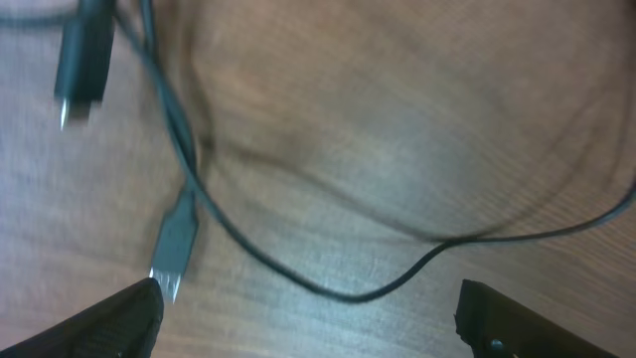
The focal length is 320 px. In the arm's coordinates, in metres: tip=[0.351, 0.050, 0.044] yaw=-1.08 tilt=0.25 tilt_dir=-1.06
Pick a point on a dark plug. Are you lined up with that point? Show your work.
Dark plug: at (89, 30)
Spot straight below the gripper: (284, 207)
Offset right in the picture ≈ -0.053 m
Offset up in the picture ≈ 0.073 m
Picture right, in the arm's axes = (cos(yaw), sin(yaw)) = (cos(-1.08), sin(-1.08)) = (0.471, -0.882)
Picture up, in the arm's axes = (-sin(yaw), cos(yaw)) = (0.882, 0.471)
Move = offset right · picture right + offset up · picture up = -0.053 · (0.471, -0.882) + 0.073 · (0.882, 0.471) = (0.039, 0.081) m
Goal = tip + move = (0.351, 0.050) + (0.039, 0.081) = (0.390, 0.131) m
Length of the move = √(0.039² + 0.081²) = 0.090 m
Lined up (within 0.02 m)? 0.090 ≥ 0.02, so no
